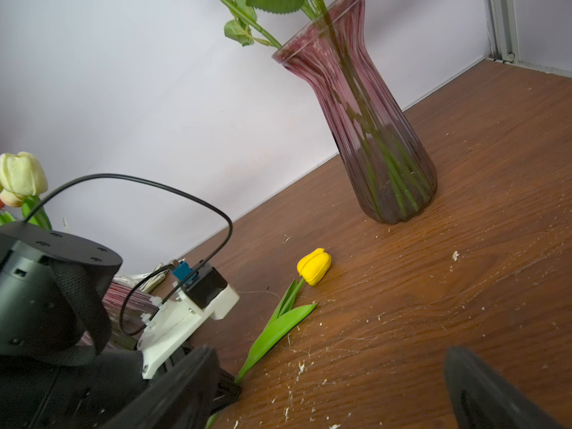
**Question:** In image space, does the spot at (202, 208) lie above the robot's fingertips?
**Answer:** yes

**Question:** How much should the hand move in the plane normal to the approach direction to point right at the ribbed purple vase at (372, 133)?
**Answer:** 5.2 cm right, then 5.0 cm up

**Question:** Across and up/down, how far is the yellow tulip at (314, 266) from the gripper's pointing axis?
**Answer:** 0.8 cm left, then 10.4 cm down

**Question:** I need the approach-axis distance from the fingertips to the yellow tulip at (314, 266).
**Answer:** approximately 19.9 cm

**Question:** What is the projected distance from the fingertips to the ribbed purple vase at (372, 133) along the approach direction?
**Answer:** approximately 20.1 cm

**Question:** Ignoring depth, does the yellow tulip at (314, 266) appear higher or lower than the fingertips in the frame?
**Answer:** higher

